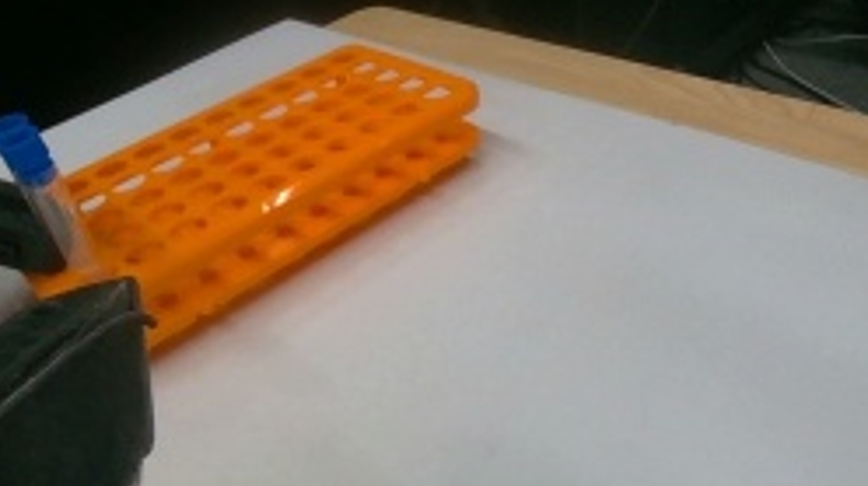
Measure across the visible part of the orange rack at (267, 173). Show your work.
Actual size ≈ 23.7 cm
Opposite edges: (44, 295), (467, 84)
Apparent size = √((467 - 44)² + (295 - 84)²) = 473 px
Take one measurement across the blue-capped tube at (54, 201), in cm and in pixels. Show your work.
Actual size ≈ 7.0 cm
Opposite edges: (1, 116), (96, 267)
Apparent size = √((96 - 1)² + (267 - 116)²) = 178 px
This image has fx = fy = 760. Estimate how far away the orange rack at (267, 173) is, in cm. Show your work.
Distance from the camera = focal length × actual size / apparent size = 760 × 23.7 / 473 = 38.1 cm
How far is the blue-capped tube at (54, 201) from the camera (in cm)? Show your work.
Distance from the camera = focal length × actual size / apparent size = 760 × 7.0 / 178 = 29.9 cm
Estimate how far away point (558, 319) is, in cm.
33.5
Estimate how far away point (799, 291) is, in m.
0.325
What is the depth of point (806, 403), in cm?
27.9
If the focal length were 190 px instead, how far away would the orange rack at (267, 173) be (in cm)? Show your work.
Distance from the camera = focal length × actual size / apparent size = 190 × 23.7 / 473 = 9.5 cm
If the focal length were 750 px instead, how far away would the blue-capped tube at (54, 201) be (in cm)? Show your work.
Distance from the camera = focal length × actual size / apparent size = 750 × 7.0 / 178 = 29.5 cm
